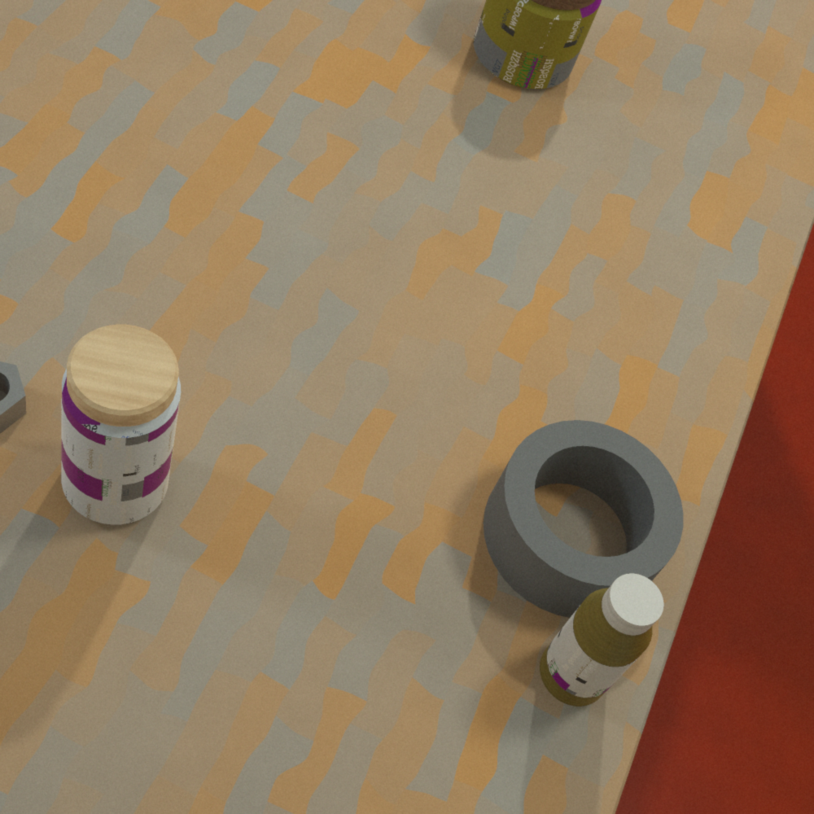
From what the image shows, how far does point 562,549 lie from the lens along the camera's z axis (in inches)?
30.45

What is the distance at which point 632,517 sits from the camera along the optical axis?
0.835m

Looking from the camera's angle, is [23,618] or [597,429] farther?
[597,429]

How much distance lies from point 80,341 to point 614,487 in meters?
0.350

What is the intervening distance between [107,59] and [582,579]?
0.523 meters

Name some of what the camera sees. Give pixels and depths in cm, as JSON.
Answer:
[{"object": "bottle", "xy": [601, 640], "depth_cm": 71.0}]

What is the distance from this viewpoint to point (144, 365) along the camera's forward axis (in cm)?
68.8

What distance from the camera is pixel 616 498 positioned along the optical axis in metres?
0.845

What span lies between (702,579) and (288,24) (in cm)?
94.3

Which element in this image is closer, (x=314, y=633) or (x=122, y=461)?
(x=122, y=461)

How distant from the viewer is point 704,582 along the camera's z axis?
1667 millimetres

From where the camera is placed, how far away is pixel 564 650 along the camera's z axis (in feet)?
2.438

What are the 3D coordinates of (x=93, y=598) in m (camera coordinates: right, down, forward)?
(-0.177, 0.108, 0.745)

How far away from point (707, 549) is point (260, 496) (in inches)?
40.11

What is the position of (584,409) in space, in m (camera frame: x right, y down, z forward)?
(0.120, 0.001, 0.893)

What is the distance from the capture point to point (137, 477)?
0.726 m

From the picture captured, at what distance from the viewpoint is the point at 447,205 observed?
0.966 meters

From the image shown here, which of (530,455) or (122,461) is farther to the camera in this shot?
(530,455)
